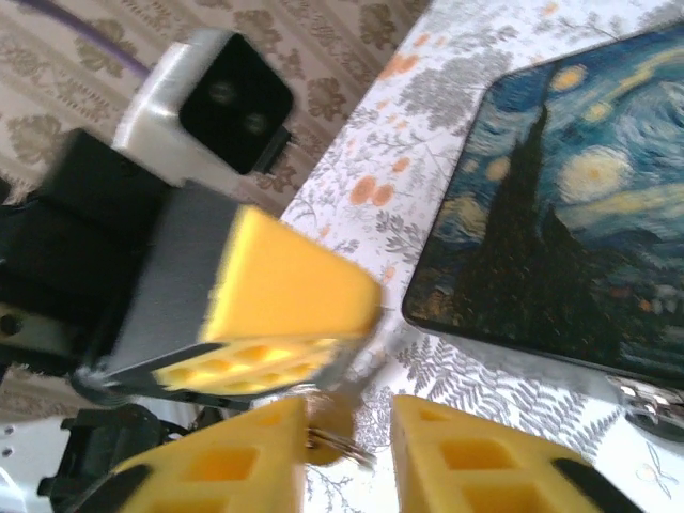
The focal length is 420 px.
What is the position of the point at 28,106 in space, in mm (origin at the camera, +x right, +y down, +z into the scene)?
(-383, -181, 498)

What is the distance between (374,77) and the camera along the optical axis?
0.687 meters

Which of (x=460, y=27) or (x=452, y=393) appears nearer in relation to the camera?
(x=452, y=393)

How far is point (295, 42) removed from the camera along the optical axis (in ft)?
2.012

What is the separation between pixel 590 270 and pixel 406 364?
18.1 centimetres

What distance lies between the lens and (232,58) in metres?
0.147

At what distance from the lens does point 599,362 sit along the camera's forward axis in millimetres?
156

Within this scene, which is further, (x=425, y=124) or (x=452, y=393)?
(x=425, y=124)

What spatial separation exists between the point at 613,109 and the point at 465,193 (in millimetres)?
83

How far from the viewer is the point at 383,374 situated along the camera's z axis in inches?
13.38

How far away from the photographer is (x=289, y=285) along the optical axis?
0.097 m

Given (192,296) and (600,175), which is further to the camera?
(600,175)

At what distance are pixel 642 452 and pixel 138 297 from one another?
0.237 m

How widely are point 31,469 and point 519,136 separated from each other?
403 mm

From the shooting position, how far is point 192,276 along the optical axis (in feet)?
0.336

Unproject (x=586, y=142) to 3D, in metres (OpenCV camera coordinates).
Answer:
(0.119, -0.056, 0.204)

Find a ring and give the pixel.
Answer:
[321, 436]

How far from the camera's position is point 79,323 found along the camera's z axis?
0.124 metres
